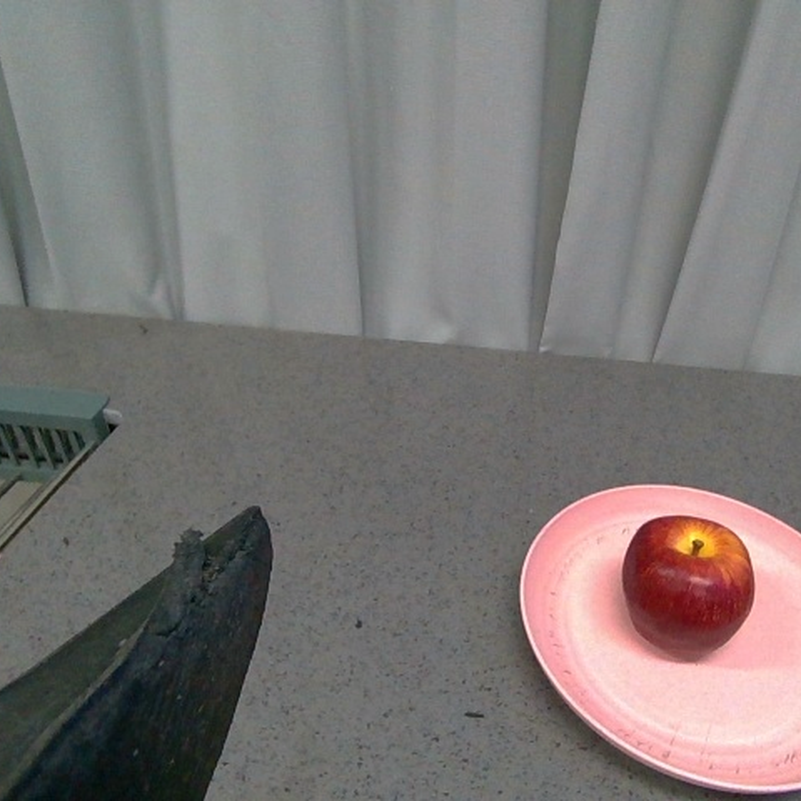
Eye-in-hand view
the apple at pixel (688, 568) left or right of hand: right
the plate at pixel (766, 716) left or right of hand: right
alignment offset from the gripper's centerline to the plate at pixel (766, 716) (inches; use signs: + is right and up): 6.1, -10.8
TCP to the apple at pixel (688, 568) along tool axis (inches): 8.1
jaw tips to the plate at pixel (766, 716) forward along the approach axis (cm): 16.1
